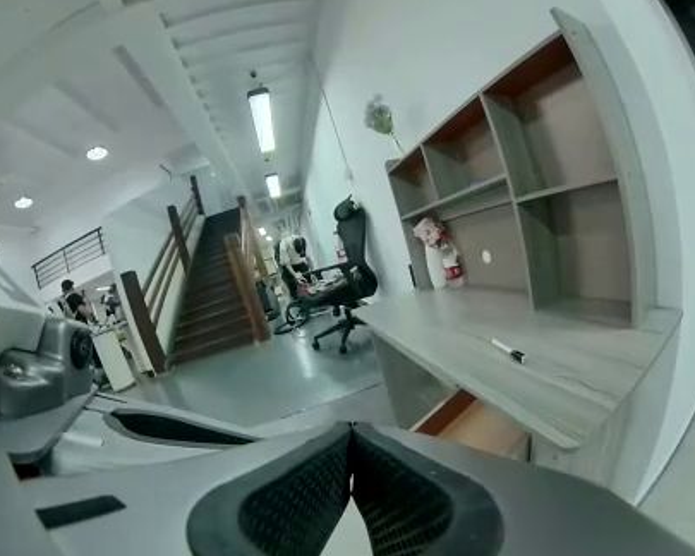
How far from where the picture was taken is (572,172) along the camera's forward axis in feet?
1.564

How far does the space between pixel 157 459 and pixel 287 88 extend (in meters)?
3.205

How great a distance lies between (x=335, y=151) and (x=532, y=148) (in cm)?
200.1

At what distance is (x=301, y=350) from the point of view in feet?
7.222

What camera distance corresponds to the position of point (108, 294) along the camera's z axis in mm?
2831

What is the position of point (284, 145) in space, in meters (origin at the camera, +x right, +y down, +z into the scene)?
(-0.929, -1.965, 3.566)

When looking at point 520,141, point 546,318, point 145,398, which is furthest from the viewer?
point 145,398

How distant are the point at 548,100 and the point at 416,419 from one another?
1.349m

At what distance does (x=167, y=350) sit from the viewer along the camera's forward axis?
292.4 centimetres

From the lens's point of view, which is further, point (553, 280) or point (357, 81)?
point (357, 81)

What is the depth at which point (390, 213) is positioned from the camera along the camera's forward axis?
1.595 meters

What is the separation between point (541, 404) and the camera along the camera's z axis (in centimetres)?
26.8

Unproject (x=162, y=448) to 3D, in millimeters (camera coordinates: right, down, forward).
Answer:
(-67, 60, 69)

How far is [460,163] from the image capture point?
84.0cm

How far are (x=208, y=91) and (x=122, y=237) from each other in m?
2.237

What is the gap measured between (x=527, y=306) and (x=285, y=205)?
4.229 metres

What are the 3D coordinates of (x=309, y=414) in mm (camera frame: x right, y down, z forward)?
(-201, 716, 1245)

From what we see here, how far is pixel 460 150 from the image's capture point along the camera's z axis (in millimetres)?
820

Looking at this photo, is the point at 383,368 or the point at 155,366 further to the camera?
the point at 155,366

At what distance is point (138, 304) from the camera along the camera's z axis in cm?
262.1

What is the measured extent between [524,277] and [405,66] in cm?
97.4

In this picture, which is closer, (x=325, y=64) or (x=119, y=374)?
(x=325, y=64)

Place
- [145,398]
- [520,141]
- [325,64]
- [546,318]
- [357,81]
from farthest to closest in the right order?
[145,398], [325,64], [357,81], [520,141], [546,318]
